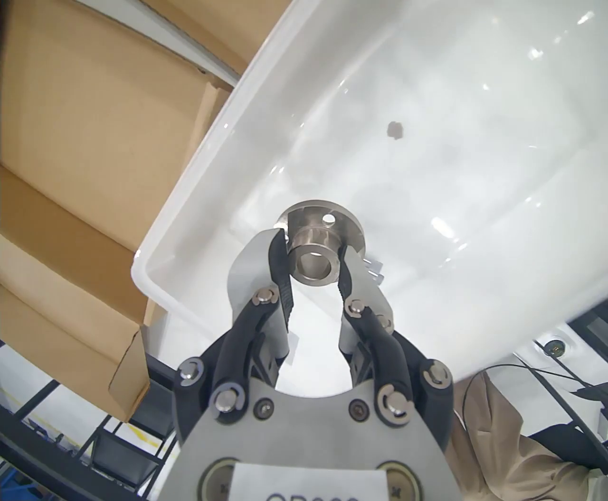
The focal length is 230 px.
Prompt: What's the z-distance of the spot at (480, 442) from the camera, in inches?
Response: About 22.5 in from the camera.

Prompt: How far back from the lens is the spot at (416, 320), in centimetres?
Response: 24.9 cm from the camera.

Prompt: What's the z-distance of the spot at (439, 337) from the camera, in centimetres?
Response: That's 25.5 cm.

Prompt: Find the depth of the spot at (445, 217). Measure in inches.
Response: Close to 7.5 in.

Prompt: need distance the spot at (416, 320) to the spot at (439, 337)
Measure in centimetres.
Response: I'd say 3.8 cm.

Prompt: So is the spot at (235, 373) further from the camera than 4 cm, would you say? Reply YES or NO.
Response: YES

